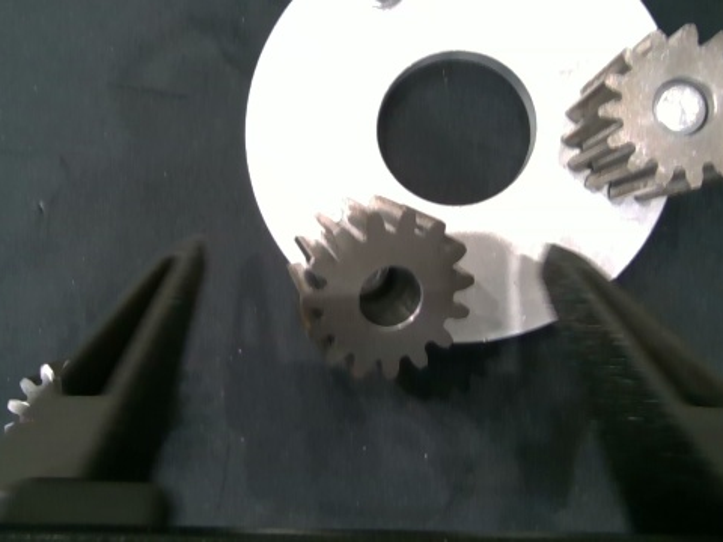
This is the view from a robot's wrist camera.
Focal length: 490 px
Prompt: how far between the spot at pixel column 386, row 331 and the spot at pixel column 640, row 413
(1) 109 mm
(2) 55 mm
Response: (2)

Prompt: how far between the spot at pixel column 475, row 47 and the spot at pixel column 512, row 158
(1) 38 mm
(2) 79 mm
(3) 164 mm
Response: (1)

Prompt: how far between the spot at pixel column 717, row 301 and the spot at pixel column 294, row 417
(1) 305 mm
(2) 147 mm
Response: (2)

Prompt: the camera and the spot at pixel column 294, row 417 less than 76 mm apart?
(1) No
(2) Yes
Response: (1)

Prompt: Distance from camera: which is greater, the spot at pixel column 512, row 158 or the spot at pixel column 386, row 331?
(1) the spot at pixel column 386, row 331
(2) the spot at pixel column 512, row 158
Response: (2)

Prompt: Tell me the distance from the viewpoint to the spot at pixel column 717, row 301.
(1) 167 mm
(2) 112 mm
Response: (1)

Prompt: Of the two, the spot at pixel column 640, row 413 and the spot at pixel column 475, row 47, which one is farther back?
(1) the spot at pixel column 475, row 47
(2) the spot at pixel column 640, row 413
Response: (1)

Prompt: Along the viewing direction, how far away is the spot at pixel column 598, row 240?
(1) 162 mm
(2) 76 mm
(3) 36 mm
Response: (1)

